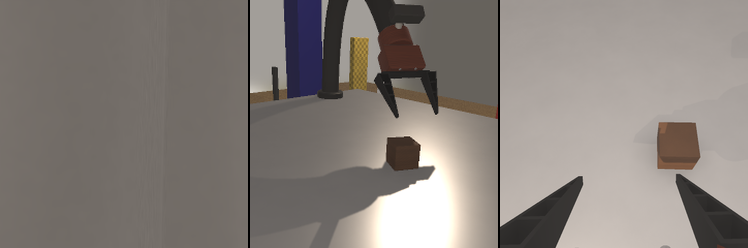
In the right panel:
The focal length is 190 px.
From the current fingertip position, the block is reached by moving 2 in to the right, 1 in up and 2 in forward.
